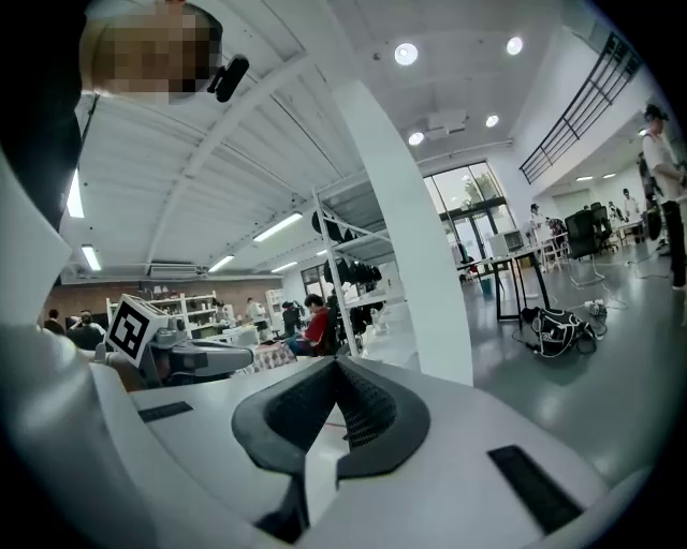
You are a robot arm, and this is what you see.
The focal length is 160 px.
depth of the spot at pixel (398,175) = 773 millimetres
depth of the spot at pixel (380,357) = 1051 millimetres
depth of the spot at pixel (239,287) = 4163 millimetres
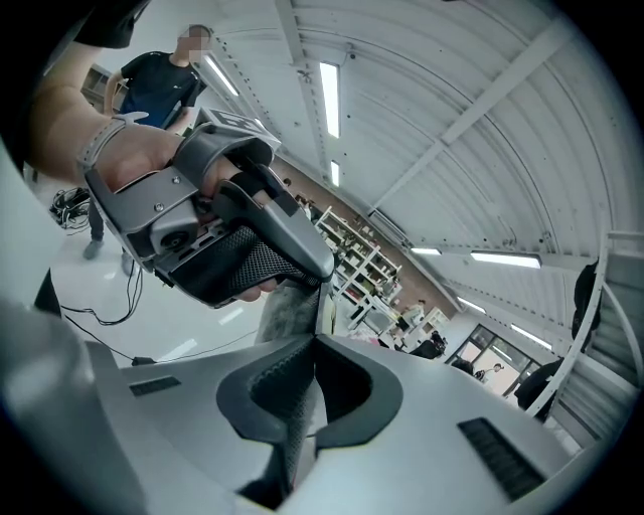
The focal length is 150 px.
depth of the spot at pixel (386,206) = 3551 millimetres
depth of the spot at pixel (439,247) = 2997 millimetres
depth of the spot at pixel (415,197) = 2484 millimetres
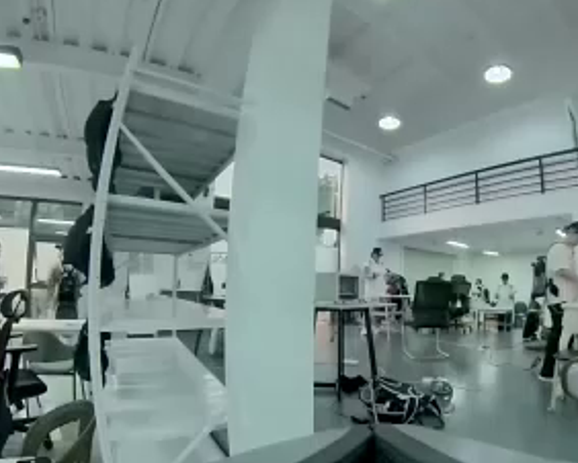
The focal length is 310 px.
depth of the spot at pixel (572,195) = 3474 millimetres
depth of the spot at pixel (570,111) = 3715 millimetres
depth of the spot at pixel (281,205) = 1111 millimetres
